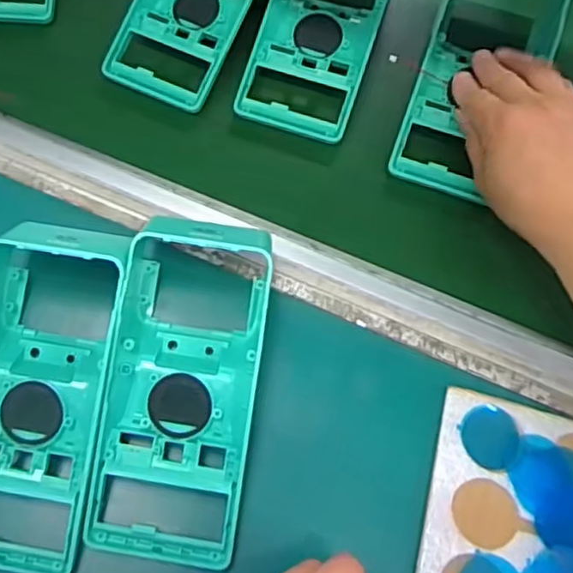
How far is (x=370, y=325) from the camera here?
1.378 feet

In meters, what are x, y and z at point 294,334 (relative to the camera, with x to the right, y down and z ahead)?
(0.004, 0.028, 0.404)

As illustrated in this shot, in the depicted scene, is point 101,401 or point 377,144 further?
point 377,144

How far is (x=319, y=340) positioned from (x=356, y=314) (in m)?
0.033

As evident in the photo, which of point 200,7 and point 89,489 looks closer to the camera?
point 89,489

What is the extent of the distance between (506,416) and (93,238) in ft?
0.845

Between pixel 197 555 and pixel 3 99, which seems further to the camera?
pixel 3 99

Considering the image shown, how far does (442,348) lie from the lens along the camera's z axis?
1.379ft

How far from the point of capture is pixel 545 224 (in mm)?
391

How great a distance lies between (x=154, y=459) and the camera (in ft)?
1.177

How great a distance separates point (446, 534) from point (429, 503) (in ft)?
0.057

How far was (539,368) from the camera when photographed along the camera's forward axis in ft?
1.388

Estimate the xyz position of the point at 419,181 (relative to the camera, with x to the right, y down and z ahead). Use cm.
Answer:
(8.9, -7.2, 45.7)

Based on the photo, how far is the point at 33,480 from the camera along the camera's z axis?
0.349m

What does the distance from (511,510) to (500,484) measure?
0.55 inches

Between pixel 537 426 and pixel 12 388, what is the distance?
298mm

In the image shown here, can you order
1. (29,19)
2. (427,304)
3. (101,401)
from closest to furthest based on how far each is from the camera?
(101,401) → (427,304) → (29,19)

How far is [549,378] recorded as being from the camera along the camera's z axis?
0.421 meters

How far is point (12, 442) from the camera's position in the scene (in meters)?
0.359

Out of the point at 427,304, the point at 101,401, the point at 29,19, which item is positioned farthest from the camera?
the point at 29,19

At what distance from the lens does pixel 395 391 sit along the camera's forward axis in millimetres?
400

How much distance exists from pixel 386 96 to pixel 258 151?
0.350ft

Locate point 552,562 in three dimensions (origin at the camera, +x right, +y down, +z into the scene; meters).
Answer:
(0.137, 0.143, 0.372)
